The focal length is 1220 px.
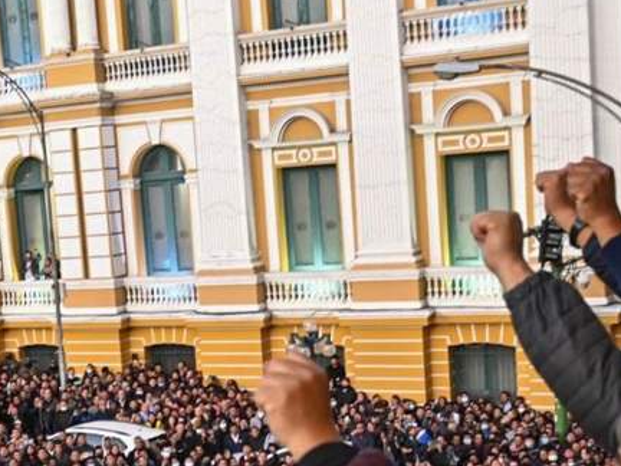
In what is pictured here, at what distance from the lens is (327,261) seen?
2527 cm

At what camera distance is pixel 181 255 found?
26.5 m

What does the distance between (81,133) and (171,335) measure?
4820 millimetres

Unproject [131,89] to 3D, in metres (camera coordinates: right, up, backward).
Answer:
(-3.77, 3.02, -25.87)

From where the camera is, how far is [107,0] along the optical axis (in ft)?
86.0

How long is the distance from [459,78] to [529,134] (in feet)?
5.35

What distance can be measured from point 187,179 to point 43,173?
3591 millimetres

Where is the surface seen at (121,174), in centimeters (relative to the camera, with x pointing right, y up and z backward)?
(-407, 128, -2639)

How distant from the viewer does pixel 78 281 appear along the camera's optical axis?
86.5 feet

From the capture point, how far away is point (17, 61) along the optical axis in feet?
89.2

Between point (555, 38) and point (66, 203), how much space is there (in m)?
10.5

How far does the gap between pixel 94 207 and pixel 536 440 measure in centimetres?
1187

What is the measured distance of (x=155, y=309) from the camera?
2595 centimetres

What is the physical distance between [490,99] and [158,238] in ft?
24.9

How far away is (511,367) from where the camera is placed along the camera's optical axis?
23.8 m

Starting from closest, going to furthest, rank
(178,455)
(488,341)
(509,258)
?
(509,258) < (178,455) < (488,341)

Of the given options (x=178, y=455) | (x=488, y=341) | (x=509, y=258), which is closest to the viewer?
(x=509, y=258)

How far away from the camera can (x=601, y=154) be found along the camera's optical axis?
23.4 meters

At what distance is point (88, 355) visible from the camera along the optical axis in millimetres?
26232

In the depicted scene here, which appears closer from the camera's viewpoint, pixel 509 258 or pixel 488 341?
pixel 509 258

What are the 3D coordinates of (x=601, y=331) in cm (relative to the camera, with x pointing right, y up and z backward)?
(72, -25, -326)

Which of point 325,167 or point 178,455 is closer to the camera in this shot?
point 178,455

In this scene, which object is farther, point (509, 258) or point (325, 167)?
point (325, 167)
